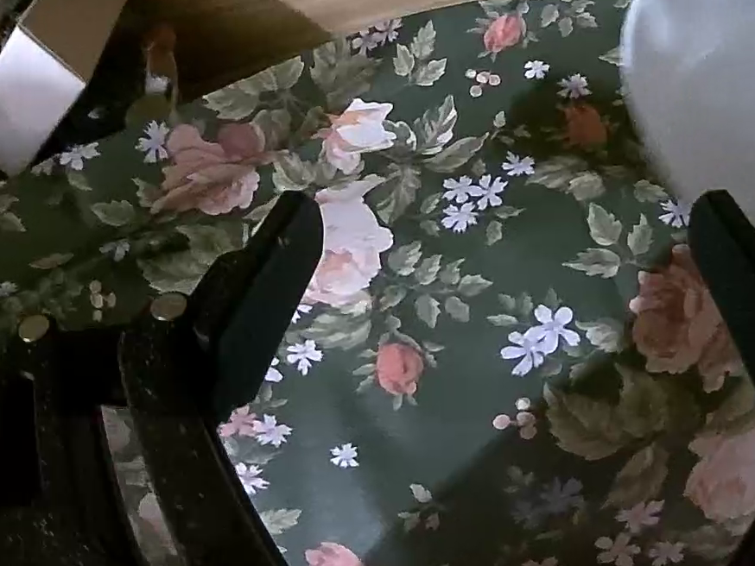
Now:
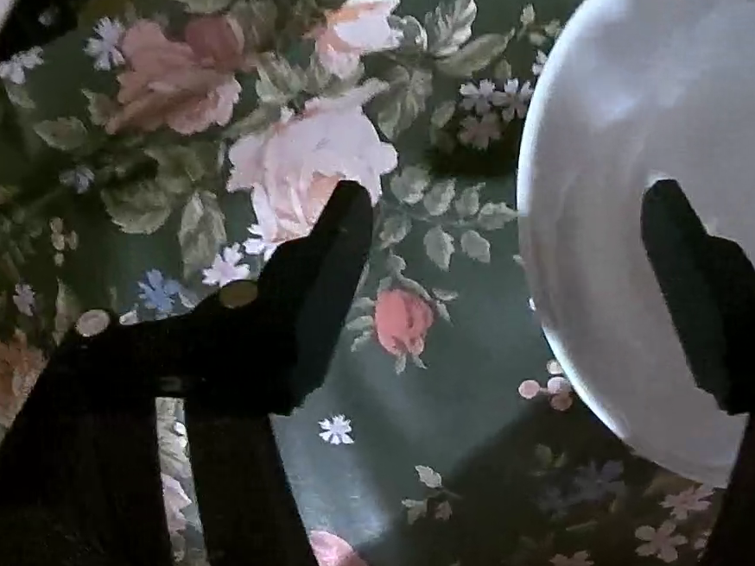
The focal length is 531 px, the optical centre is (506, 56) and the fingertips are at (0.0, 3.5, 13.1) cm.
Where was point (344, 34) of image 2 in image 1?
[346, 135]
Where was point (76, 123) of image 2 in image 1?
[126, 205]
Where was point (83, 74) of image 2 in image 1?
[134, 166]
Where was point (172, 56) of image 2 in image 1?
[207, 154]
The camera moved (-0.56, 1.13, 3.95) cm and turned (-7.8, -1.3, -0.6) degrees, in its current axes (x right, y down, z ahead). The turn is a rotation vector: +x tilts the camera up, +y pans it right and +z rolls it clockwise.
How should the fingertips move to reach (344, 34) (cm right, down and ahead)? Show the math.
Match in image 1: (346, 135)
Lens distortion: too large to triangulate
Depth ≈ 18.5 cm
Right of the camera ≈ -5.8 cm
Down from the camera ≈ -0.8 cm
From the fingertips = (right, down, depth) − fingertips = (-5.8, -0.8, 18.5) − (0.0, 3.5, 13.1) = (-5.8, -4.3, 5.4) cm
Between the fingers? no
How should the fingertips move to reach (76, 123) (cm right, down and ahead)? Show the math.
Match in image 1: (126, 205)
Lens distortion: too large to triangulate
Depth ≈ 11.8 cm
Right of the camera ≈ -12.7 cm
Down from the camera ≈ 2.0 cm
From the fingertips = (right, down, depth) − fingertips = (-12.7, 2.0, 11.8) − (0.0, 3.5, 13.1) = (-12.7, -1.5, -1.3) cm
Between the fingers? no
